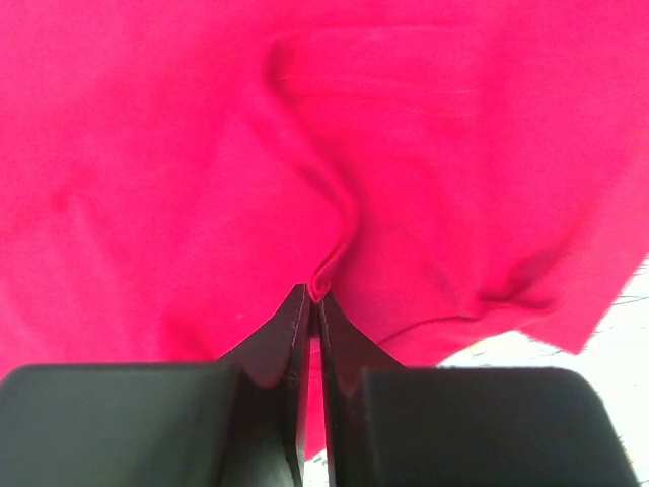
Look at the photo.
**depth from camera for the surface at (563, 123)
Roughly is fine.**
About 13 centimetres from the camera.

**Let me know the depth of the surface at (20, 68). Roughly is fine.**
It's roughly 17 centimetres from the lens.

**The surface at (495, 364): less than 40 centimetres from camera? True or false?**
true

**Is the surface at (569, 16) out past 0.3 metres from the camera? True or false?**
false

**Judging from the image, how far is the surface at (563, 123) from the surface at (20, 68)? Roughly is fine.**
About 21 centimetres.

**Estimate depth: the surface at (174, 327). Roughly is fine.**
It's roughly 19 centimetres from the lens.

